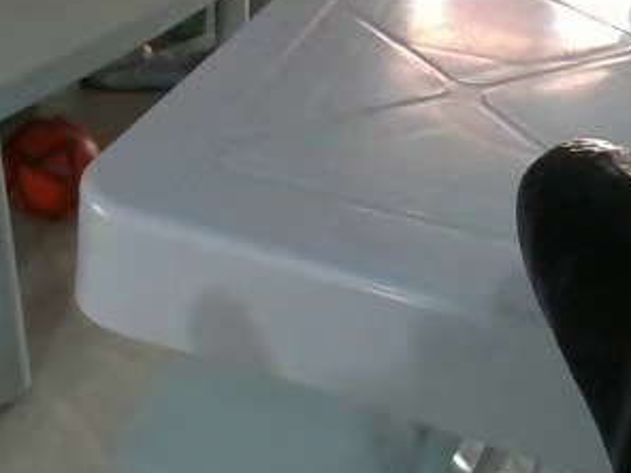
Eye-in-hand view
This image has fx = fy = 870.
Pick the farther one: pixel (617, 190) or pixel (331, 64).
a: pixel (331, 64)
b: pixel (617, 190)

a

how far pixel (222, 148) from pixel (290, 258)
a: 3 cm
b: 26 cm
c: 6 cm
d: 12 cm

c

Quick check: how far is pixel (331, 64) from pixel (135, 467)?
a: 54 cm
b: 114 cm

a

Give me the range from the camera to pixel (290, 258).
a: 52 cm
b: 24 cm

b

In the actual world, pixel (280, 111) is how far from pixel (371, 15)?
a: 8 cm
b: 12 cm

b

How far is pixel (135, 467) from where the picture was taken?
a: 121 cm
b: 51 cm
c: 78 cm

c

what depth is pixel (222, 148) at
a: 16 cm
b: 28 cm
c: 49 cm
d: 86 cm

b

